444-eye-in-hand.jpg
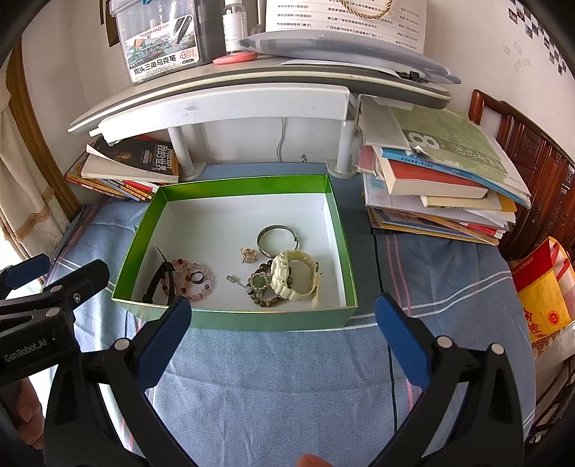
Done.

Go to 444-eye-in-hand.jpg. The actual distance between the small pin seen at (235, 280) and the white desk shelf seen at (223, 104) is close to 217 millimeters.
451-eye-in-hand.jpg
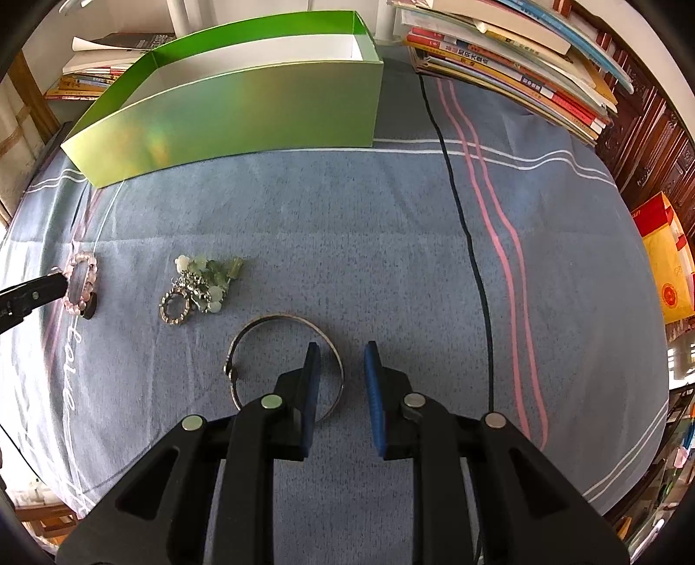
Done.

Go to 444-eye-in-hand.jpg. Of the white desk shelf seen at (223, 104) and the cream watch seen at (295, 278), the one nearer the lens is the white desk shelf.
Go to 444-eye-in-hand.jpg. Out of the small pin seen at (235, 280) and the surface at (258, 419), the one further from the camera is the small pin seen at (235, 280).
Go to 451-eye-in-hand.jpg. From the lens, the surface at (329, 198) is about 163 millimeters away.
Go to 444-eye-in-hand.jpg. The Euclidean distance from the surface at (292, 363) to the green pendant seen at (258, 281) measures 112 millimeters.
